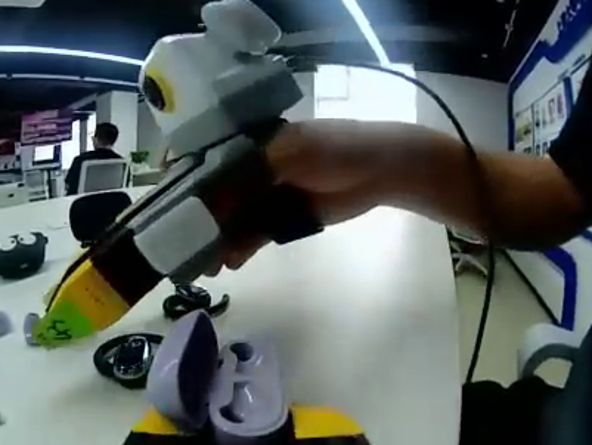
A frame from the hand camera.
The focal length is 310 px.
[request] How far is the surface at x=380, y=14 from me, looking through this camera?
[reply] 3056 mm
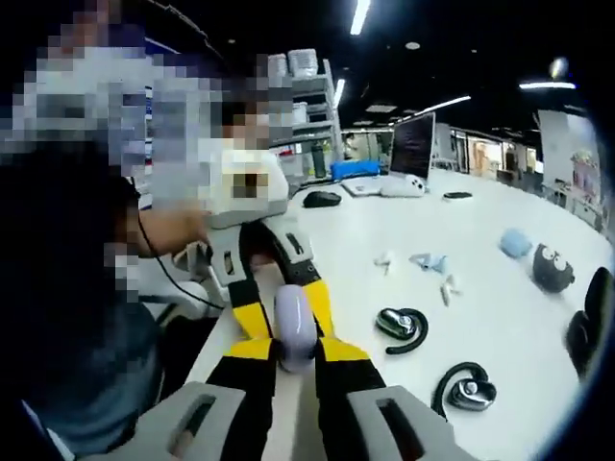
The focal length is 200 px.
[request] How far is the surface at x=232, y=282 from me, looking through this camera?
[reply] 149 mm
